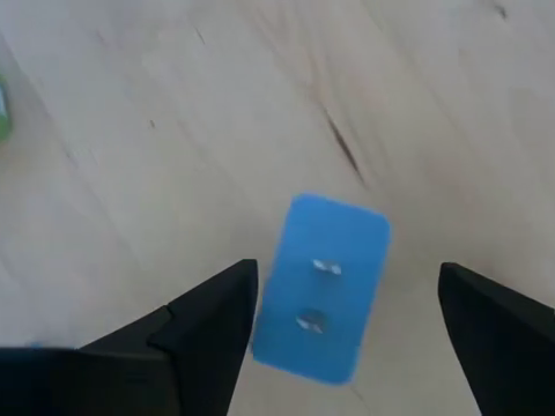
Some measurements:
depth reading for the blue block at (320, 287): 10.0 cm
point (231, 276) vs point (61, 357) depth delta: 5.5 cm
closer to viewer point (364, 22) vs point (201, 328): Point (201, 328)
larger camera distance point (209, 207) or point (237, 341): Point (209, 207)
